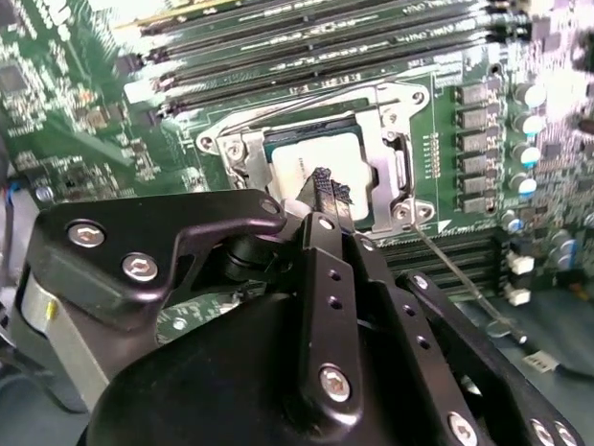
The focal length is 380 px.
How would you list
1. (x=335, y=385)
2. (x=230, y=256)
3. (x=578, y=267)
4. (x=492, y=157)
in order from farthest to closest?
(x=578, y=267)
(x=492, y=157)
(x=230, y=256)
(x=335, y=385)

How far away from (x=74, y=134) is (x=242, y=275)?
120 millimetres

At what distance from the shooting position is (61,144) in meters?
0.173

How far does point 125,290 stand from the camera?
6.6 cm

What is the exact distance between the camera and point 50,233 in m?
0.067

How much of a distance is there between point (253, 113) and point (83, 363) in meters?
0.122

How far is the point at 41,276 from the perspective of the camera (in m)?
0.069

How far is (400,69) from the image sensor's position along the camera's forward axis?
6.07 inches

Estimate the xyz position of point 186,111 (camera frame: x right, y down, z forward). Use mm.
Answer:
(-48, -48, 165)

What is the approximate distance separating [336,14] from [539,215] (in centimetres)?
13.7

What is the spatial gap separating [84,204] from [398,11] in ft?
0.427

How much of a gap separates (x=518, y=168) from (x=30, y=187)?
23.4cm

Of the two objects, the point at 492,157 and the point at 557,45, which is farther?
the point at 492,157

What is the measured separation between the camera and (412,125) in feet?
0.546

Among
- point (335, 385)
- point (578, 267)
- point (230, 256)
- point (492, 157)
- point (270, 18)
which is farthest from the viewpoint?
point (578, 267)

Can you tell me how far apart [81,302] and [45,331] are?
0.54 inches

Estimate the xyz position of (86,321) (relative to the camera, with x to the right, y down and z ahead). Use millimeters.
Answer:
(-38, 18, 68)

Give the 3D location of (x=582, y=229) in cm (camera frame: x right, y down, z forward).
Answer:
(14.5, 0.3, 19.2)

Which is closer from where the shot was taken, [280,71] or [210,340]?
[210,340]

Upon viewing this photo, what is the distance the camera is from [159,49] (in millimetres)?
148

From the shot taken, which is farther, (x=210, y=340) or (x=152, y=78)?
(x=152, y=78)

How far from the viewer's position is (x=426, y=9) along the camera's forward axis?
0.469 feet

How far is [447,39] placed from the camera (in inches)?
5.84
